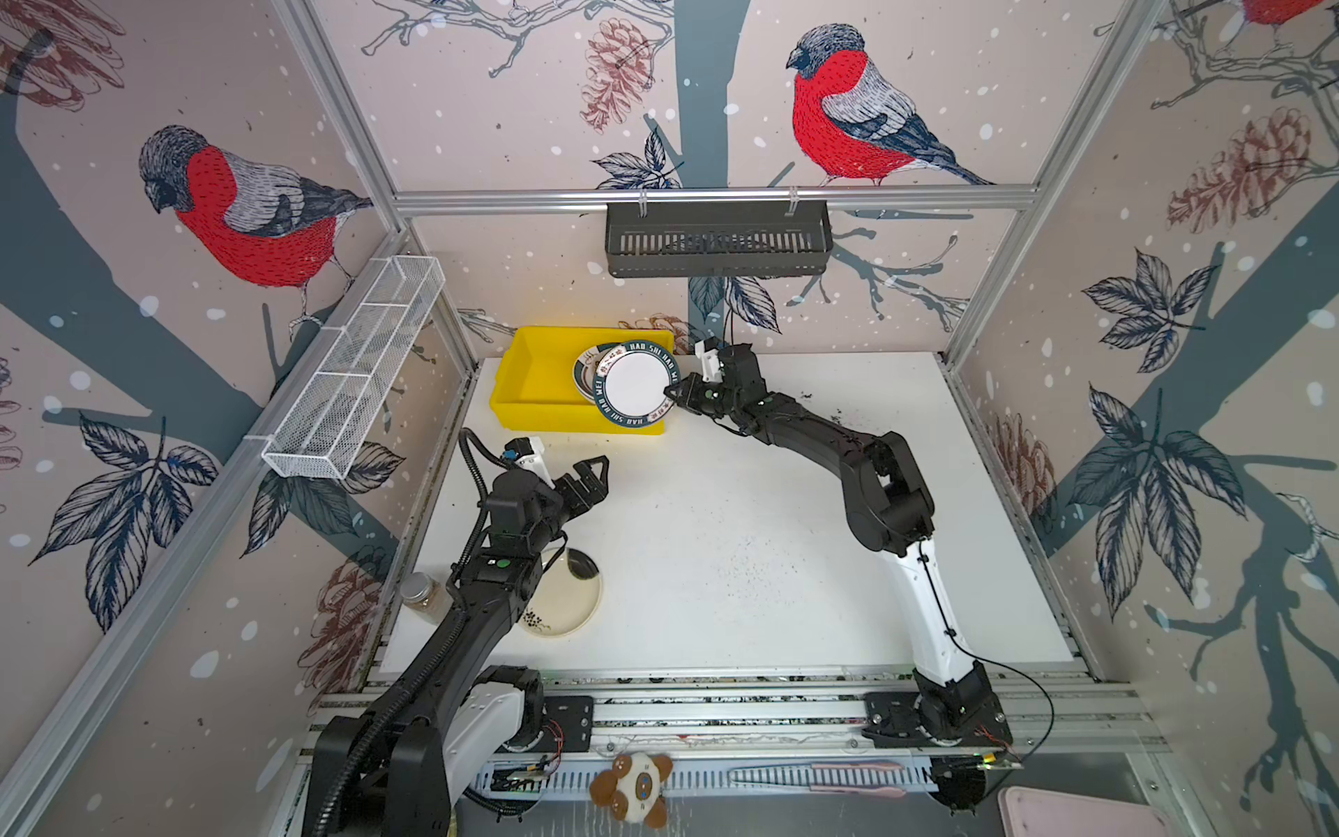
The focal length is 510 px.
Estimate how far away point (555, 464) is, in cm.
76.0
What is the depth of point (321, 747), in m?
0.40
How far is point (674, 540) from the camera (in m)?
0.94
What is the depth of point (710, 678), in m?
0.81
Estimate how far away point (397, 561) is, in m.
0.97
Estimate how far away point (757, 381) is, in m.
0.85
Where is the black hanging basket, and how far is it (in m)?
(644, 238), 0.972 m
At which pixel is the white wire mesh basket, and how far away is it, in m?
(321, 432), 0.717 m
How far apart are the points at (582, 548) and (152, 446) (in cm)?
58.2
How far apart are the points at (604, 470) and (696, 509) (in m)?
0.25
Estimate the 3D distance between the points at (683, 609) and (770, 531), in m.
0.22
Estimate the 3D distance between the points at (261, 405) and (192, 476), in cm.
12.6
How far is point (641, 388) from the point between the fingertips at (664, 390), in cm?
5.5
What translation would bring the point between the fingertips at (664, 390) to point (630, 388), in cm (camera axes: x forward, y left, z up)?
2.4, 7.2, 0.5
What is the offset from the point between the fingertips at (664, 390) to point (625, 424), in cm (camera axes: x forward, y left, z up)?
-0.8, 7.8, -6.6
